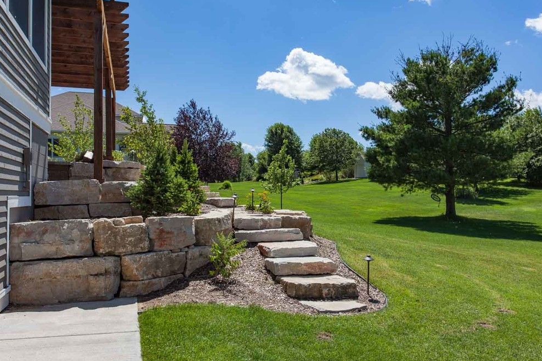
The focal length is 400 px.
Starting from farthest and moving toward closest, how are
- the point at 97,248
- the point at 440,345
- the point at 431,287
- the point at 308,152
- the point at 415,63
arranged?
1. the point at 308,152
2. the point at 415,63
3. the point at 431,287
4. the point at 97,248
5. the point at 440,345

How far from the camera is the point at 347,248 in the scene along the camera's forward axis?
8.42m

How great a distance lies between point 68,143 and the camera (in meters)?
14.8

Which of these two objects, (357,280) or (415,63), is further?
(415,63)

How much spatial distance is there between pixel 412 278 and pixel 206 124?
1842 centimetres

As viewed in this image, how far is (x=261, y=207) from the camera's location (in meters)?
9.07

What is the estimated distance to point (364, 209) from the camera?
2193 cm

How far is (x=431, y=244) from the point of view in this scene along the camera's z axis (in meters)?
11.7

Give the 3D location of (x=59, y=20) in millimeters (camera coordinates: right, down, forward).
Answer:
(-4022, -3049, 7657)

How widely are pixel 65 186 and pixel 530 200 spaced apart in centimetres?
2800

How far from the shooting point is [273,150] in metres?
55.9

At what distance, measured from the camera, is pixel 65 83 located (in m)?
11.2

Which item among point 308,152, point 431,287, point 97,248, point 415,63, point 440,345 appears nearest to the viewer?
point 440,345

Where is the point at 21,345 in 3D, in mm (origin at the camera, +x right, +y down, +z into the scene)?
(-2383, 1580, 3832)

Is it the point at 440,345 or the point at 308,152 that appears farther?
the point at 308,152

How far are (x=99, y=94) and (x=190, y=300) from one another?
3983 mm

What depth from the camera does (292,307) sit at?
5244mm

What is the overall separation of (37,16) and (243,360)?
617 centimetres

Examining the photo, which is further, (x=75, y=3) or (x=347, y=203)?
(x=347, y=203)

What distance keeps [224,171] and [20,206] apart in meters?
17.9

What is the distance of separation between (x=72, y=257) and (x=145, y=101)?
29.0 feet

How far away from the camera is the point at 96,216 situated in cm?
644

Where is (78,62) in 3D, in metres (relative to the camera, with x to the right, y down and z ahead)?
(-4.62, -2.83, 9.64)
